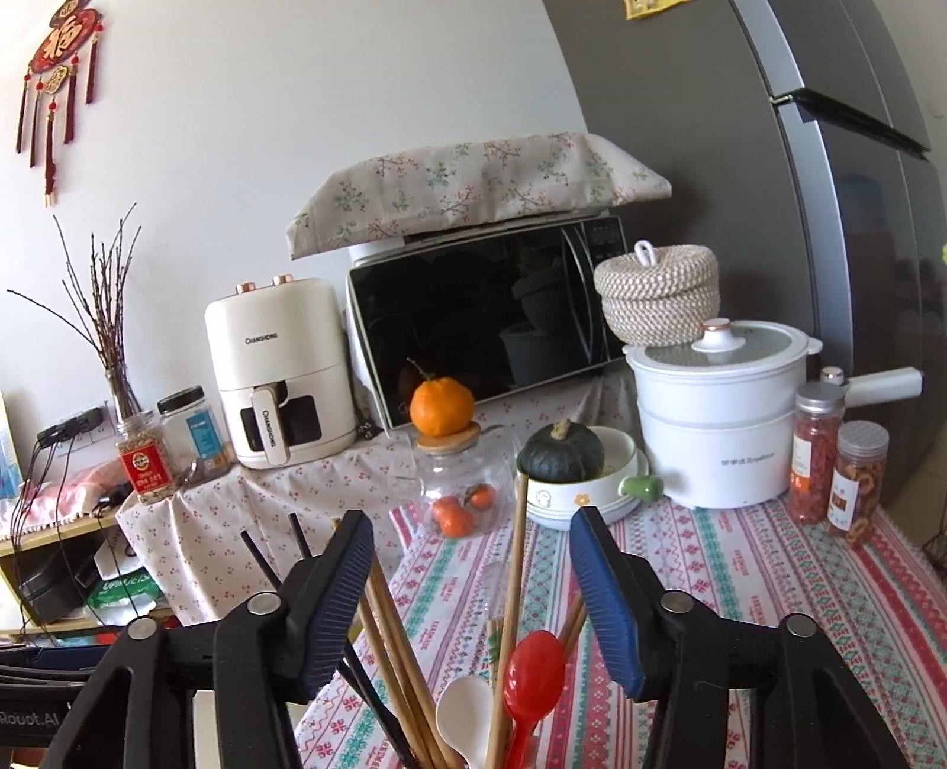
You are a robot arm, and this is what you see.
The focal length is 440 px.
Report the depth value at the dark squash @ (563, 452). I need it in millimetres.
Approximately 503 millimetres.
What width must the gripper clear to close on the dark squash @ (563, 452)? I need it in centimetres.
Approximately 10.2 centimetres.
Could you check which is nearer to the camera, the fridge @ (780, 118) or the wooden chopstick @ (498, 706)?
The wooden chopstick.
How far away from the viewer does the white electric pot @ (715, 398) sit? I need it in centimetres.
Approximately 40.6 centimetres.
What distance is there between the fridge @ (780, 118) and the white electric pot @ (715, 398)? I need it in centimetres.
Approximately 47.9 centimetres.
